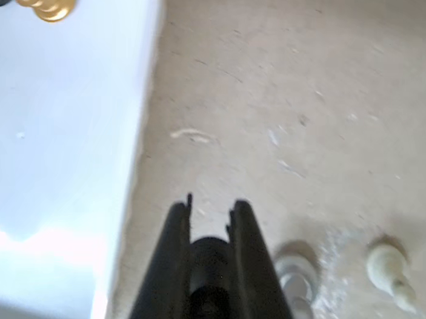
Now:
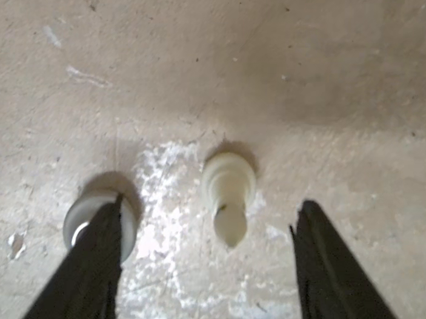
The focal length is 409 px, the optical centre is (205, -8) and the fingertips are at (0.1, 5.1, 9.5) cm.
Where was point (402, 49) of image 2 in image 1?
out of view
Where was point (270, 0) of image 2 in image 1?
out of view
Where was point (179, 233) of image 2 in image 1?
[343, 296]
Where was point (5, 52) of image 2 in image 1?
[240, 142]
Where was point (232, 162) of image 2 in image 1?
[391, 251]
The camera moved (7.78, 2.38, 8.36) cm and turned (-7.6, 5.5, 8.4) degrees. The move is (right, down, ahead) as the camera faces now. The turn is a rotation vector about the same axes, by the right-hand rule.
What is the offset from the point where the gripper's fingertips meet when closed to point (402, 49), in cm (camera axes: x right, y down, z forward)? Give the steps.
Match in image 1: out of view, so can't triangulate
Estimated depth ≈ 14.5 cm
Right of the camera = (x - centre x) · depth / focal length = (402 - 205) · 14.5 / 409 = 7.0 cm
Down from the camera = (y - centre y) · depth / focal length = (49 - (-8)) · 14.5 / 409 = 2.0 cm
Offset = (right, down, depth) - fingertips = (7.0, 2.0, 14.5) - (0.1, 5.1, 9.5) = (6.9, -3.1, 5.0) cm
Between the fingers? no
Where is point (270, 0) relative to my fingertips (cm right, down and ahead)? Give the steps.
Match in image 1: out of view, so can't triangulate
Estimated depth ≈ 14.5 cm
Right of the camera = (x - centre x) · depth / focal length = (270 - 205) · 14.5 / 409 = 2.3 cm
Down from the camera = (y - centre y) · depth / focal length = (0 - (-8)) · 14.5 / 409 = 0.3 cm
Offset = (right, down, depth) - fingertips = (2.3, 0.3, 14.5) - (0.1, 5.1, 9.5) = (2.2, -4.8, 5.0) cm
Between the fingers? no
